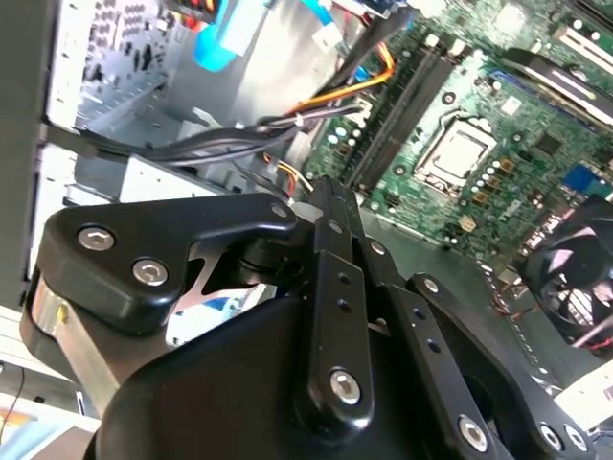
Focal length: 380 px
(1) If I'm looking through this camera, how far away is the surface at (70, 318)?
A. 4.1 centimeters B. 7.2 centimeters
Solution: B
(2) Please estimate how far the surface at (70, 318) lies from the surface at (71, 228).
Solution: 1.7 centimeters
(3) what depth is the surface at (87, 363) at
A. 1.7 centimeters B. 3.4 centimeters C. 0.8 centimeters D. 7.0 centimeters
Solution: D
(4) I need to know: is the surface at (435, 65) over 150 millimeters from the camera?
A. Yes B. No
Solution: A
